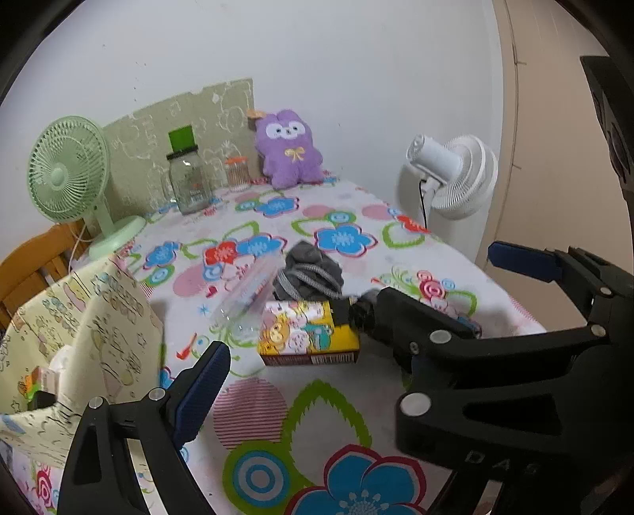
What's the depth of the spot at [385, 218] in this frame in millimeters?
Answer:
354 mm
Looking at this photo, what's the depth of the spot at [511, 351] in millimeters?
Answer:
52 mm
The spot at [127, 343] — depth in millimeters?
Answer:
131 mm
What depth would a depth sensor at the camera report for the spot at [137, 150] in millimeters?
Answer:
421 mm
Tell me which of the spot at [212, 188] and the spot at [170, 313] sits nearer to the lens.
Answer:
the spot at [170, 313]
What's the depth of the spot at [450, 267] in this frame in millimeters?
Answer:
254 mm
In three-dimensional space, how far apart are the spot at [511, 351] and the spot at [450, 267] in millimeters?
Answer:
226 mm
